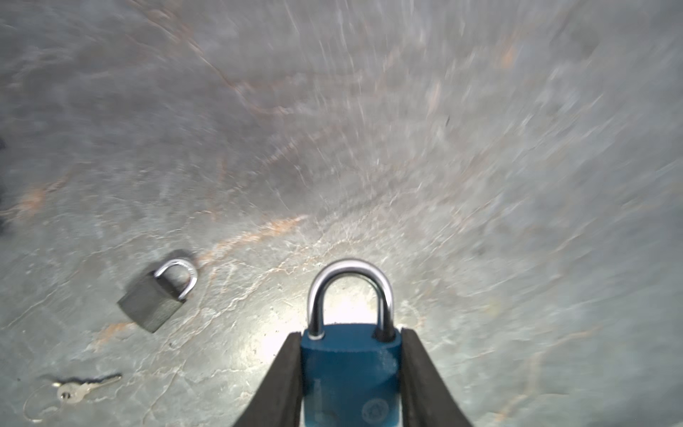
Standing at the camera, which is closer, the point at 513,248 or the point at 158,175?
the point at 158,175

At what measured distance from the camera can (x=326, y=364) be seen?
0.073 meters

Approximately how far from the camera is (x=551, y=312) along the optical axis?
0.238m

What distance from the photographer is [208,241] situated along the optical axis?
184mm

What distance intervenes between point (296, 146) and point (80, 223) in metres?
0.160

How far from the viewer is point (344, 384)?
0.071 m

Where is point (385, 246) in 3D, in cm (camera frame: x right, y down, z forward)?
(3.4, 2.9, 20.6)

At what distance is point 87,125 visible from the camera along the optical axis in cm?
16.7

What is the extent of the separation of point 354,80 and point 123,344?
0.259m

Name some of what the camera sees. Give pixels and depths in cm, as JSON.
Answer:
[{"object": "blue padlock", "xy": [349, 369], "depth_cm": 7.2}, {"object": "steel shackle", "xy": [351, 266], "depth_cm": 8.3}, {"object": "grey padlock", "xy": [155, 295], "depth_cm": 16.8}, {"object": "dark stone table", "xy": [480, 185], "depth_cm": 21.8}]

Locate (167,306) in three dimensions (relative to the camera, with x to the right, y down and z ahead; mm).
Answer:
(-128, 64, 171)

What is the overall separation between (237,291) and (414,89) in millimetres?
213

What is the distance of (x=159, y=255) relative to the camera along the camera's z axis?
0.587 feet

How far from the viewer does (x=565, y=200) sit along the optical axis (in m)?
0.233

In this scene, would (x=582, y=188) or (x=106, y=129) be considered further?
(x=582, y=188)

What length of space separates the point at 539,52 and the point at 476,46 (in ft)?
0.214

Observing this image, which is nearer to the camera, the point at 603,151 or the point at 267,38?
the point at 267,38

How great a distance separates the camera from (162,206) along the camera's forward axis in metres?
0.177
